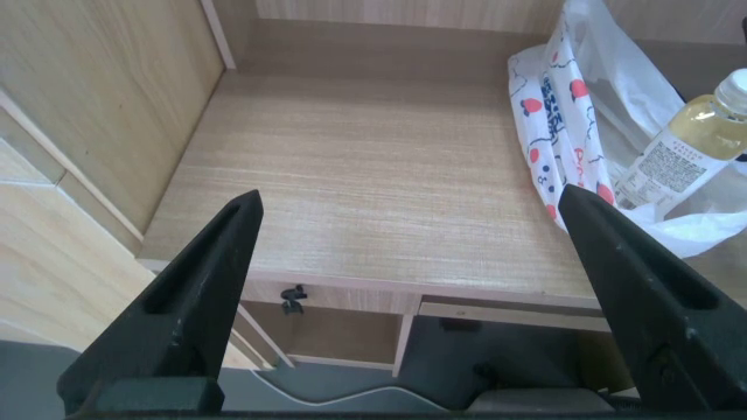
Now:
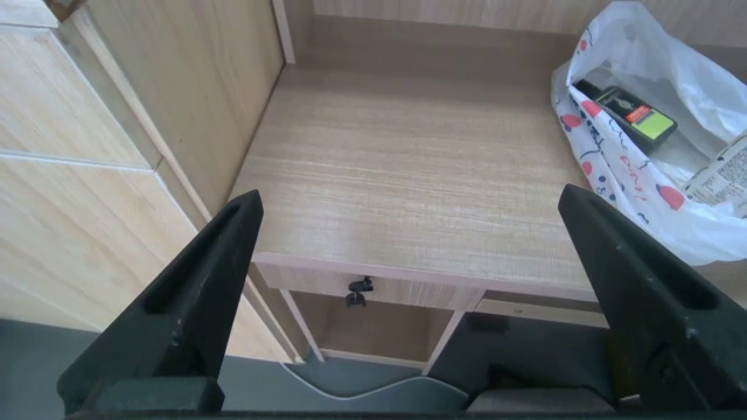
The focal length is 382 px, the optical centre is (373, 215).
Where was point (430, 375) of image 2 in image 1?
[397, 379]
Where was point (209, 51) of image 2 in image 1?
[121, 61]
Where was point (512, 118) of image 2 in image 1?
[452, 118]
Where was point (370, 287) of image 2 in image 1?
[303, 295]
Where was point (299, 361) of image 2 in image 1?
[268, 367]
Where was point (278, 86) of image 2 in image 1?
[216, 93]
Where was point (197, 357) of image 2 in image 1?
on the gripper
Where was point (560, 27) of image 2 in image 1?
[505, 26]
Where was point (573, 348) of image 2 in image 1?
[544, 344]
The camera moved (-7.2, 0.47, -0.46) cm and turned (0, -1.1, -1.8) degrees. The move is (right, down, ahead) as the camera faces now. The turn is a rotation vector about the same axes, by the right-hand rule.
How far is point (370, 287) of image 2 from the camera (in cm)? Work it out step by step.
Same point in image 1: (303, 295)
Lens distortion: small
Corrected for the turn = (303, 295) rotated by (0, 1.1, 1.8) degrees = (308, 293)
Shift in x = 308 - 370 = -62 px
Pixels from centre = 308 - 373 = -65 px
Depth = (focal length × move right - pixels from centre × move ahead) / shift = (382 × (-7.2) - (-65) × (-0.46)) / (-62) = (-2750.4 - 29.9) / (-62) = -2780.3 / (-62) = 44.8 cm
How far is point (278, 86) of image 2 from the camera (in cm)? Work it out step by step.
Same point in image 1: (216, 93)
Lens distortion: small
Corrected for the turn = (216, 93) rotated by (0, 1.1, 1.8) degrees = (228, 89)
Shift in x = 228 - 278 = -50 px
Pixels from centre = 228 - 373 = -145 px
Depth = (focal length × move right - pixels from centre × move ahead) / shift = (382 × (-7.2) - (-145) × (-0.46)) / (-50) = (-2750.4 - 66.7) / (-50) = -2817.1 / (-50) = 56.3 cm
